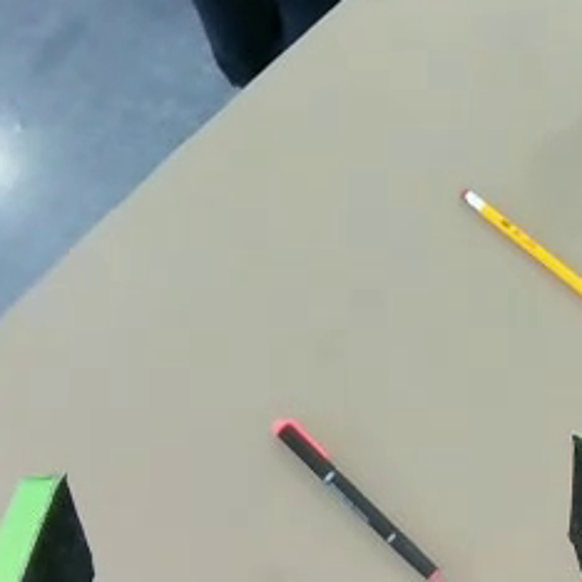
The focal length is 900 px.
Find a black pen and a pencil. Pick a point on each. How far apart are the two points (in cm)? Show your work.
Black pen: at (289, 431), depth ≈ 54.8 cm
Pencil: at (476, 202), depth ≈ 60.1 cm
Offset across the image ≈ 18.9 cm
Depth offset = 60.1 - 54.8 = 5.3 cm
Straight-line distance = sqrt(offset across the image^2 + depth offset^2) = sqrt(18.9^2 + 5.3^2) = 19.6 cm
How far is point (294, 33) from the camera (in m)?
1.441
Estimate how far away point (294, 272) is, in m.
0.605
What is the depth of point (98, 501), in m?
0.556
